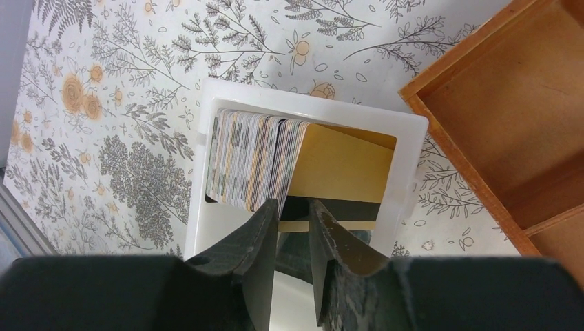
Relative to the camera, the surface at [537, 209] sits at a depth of 15 centimetres.
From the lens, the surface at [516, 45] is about 16 centimetres away.
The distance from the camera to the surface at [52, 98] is 38 centimetres.
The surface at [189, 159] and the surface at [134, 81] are 11 centimetres apart.
